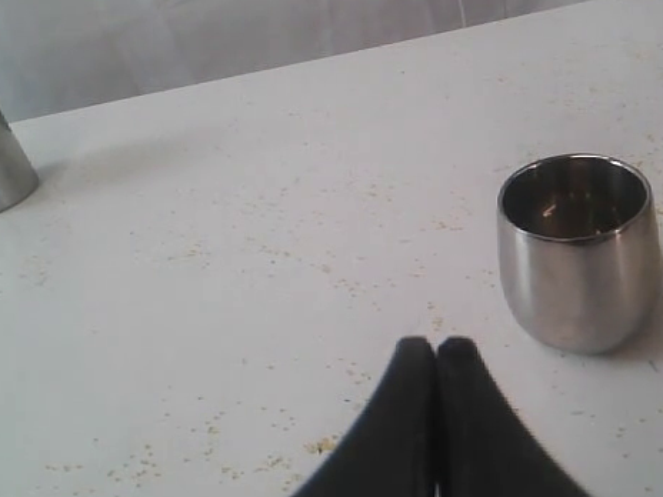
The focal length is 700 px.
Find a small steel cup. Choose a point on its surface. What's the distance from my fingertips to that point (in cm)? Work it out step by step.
Where the fingertips would meet: at (435, 389), depth ~ 12.0 cm
Small steel cup: at (603, 296), depth ~ 29.4 cm
Forward = object depth - fingertip depth = 29.4 - 12.0 = 17.4 cm
Right of the fingertips ~ 7.3 cm
Down from the fingertips ~ 0.8 cm
Straight-line distance = sqrt(forward**2 + right**2 + down**2) = sqrt(17.4**2 + 7.3**2 + 0.8**2) = 18.9 cm
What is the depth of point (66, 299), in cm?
43.5
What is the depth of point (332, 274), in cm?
40.6
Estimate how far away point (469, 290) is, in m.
0.373
